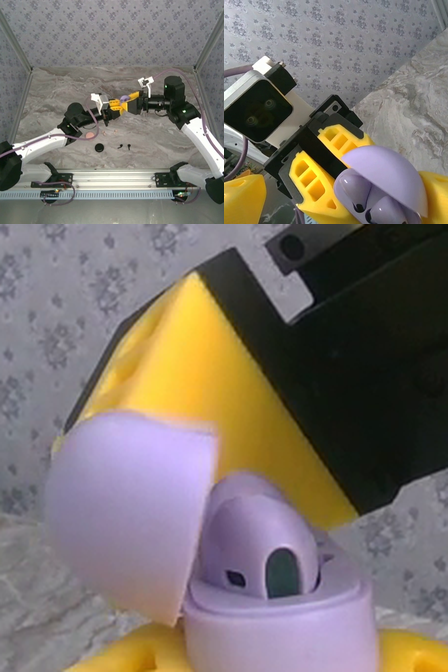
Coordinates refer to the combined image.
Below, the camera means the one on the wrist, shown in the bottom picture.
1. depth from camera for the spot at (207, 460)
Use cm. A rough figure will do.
8 cm from the camera.
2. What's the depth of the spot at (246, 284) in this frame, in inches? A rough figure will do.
It's roughly 6 in from the lens.
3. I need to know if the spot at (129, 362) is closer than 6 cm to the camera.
No
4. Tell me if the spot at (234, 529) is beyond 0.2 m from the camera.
No
